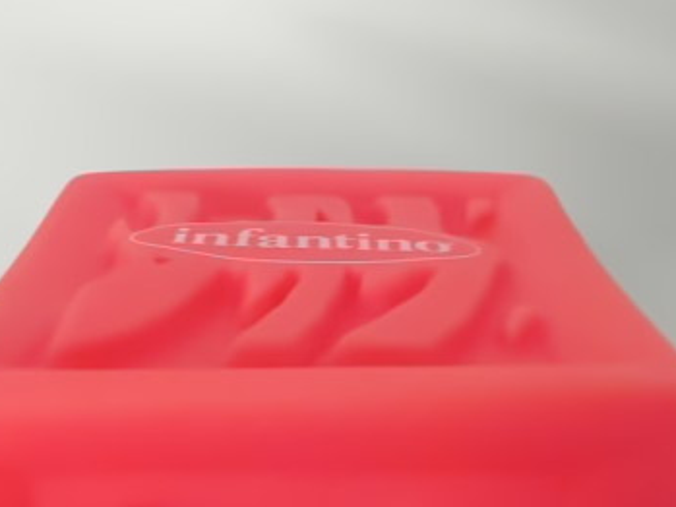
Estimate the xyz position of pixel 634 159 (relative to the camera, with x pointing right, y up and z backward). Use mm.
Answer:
(81, 26, -269)

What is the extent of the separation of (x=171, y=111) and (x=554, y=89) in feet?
0.340

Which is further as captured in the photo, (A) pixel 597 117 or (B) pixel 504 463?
(A) pixel 597 117

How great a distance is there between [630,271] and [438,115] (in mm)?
72

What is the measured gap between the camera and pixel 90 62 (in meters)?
0.260

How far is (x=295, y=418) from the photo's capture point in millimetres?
68

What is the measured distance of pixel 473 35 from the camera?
25.8cm

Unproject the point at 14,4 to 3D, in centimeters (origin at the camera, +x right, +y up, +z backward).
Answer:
(-8.5, 6.5, -25.4)

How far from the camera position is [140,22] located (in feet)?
0.840

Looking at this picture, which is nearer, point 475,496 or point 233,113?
point 475,496

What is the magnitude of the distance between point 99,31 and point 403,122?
8.5 cm

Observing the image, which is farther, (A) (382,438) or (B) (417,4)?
(B) (417,4)

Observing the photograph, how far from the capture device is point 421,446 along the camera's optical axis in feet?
0.227

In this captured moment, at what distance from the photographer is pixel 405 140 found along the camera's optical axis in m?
0.267

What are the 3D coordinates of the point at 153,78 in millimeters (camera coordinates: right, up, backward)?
(-49, 47, -261)

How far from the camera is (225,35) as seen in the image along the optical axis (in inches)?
10.13

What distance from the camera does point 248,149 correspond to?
0.878ft

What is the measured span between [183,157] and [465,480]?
0.685ft

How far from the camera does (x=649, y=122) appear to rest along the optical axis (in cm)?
26.6

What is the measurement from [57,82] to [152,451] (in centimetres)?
21.1
